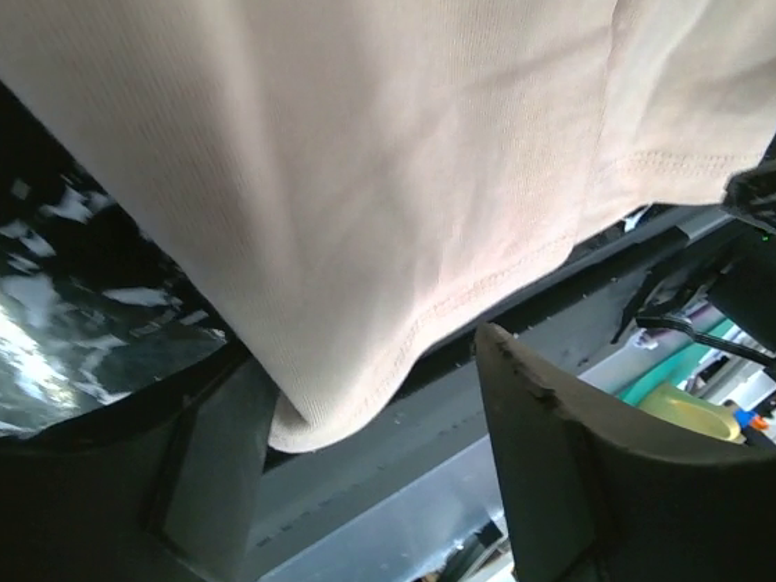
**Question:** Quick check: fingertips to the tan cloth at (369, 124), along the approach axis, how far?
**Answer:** Only counting the approach direction, the tan cloth at (369, 124) is forward of the fingertip plane by 1.2 cm.

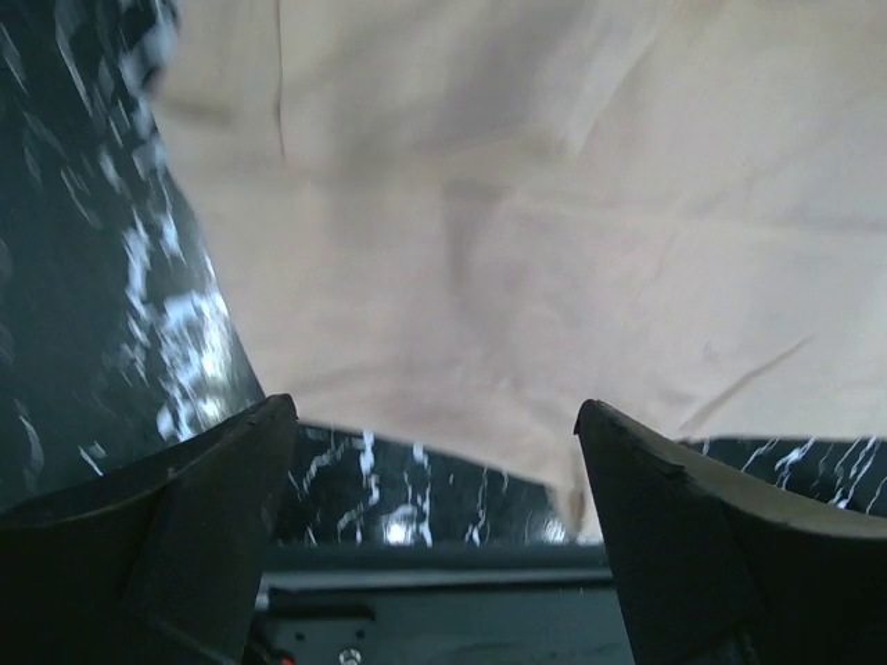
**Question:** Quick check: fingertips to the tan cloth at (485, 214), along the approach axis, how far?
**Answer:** Only counting the approach direction, the tan cloth at (485, 214) is forward of the fingertip plane by 15.9 cm.

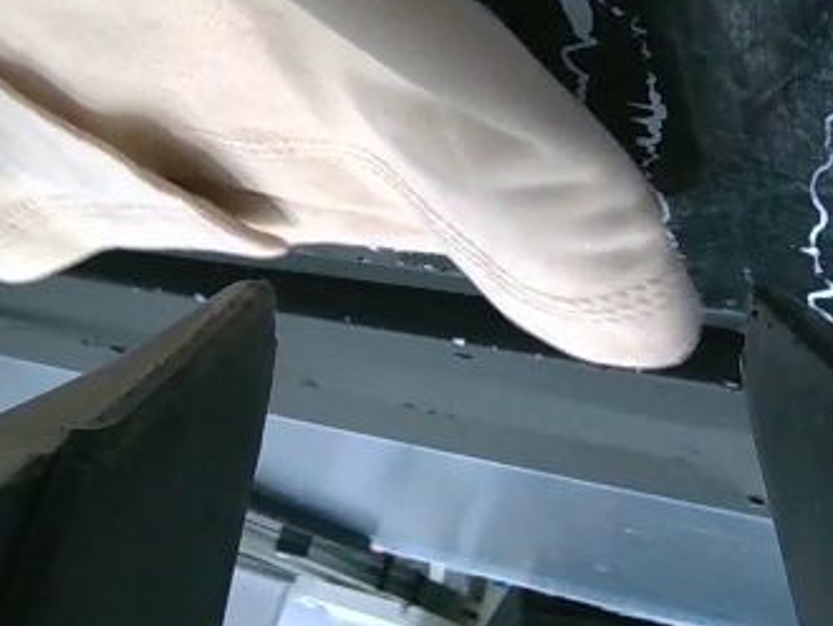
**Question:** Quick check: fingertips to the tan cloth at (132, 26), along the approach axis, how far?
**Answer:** Only counting the approach direction, the tan cloth at (132, 26) is forward of the fingertip plane by 3.4 cm.

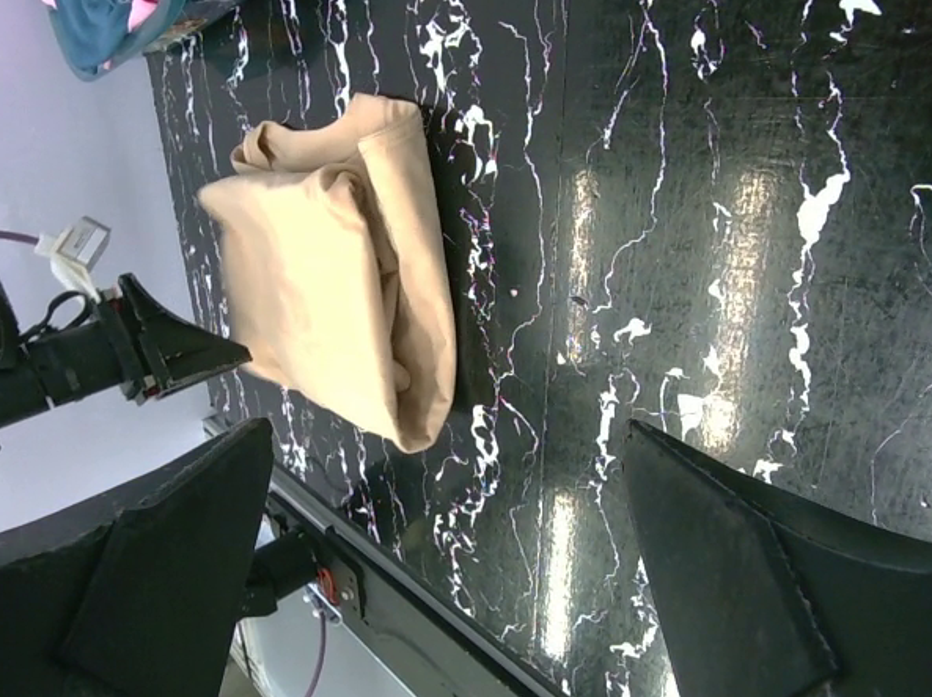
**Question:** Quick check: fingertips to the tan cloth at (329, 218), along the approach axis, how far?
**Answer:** Only counting the approach direction, the tan cloth at (329, 218) is forward of the fingertip plane by 23.9 cm.

